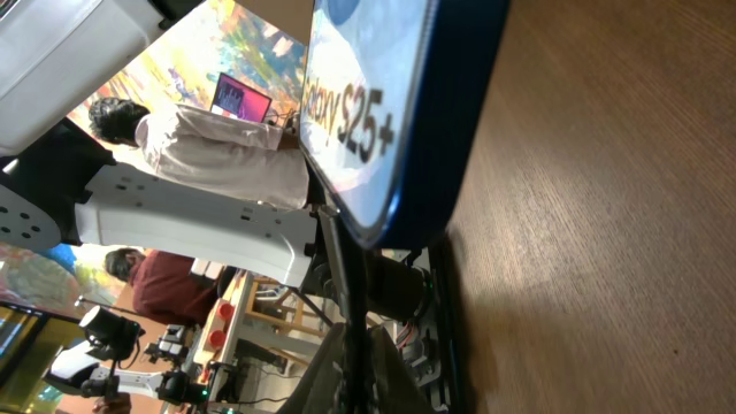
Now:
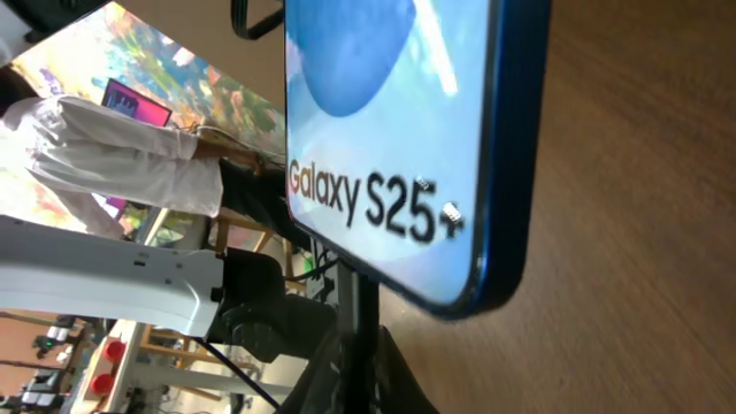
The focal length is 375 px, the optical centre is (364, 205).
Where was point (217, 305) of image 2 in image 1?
[310, 259]
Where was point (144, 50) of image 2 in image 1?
[248, 44]
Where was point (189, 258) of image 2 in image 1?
[286, 215]
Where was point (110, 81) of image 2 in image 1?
[221, 75]
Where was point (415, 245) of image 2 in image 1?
moved
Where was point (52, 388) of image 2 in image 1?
[180, 340]
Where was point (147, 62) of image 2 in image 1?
[251, 55]
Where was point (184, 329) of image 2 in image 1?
[282, 279]
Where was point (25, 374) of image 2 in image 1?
[161, 328]
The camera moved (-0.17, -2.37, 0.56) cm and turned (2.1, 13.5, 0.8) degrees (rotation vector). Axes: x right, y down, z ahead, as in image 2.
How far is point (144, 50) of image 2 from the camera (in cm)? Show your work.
Same point in image 1: (248, 44)
Lens distortion: small
Without the rotation = (248, 44) rotated by (-2.1, -13.5, -0.8) degrees = (142, 46)
Shift in y = 46 − 50 = -4 px, too small to triangulate
Estimated depth ≈ 222.3 cm
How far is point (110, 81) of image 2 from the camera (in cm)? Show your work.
Same point in image 1: (221, 75)
Lens distortion: small
Without the rotation = (221, 75) rotated by (-2.1, -13.5, -0.8) degrees = (108, 77)
Shift in y = 77 − 81 = -4 px, too small to triangulate
Estimated depth ≈ 217.8 cm
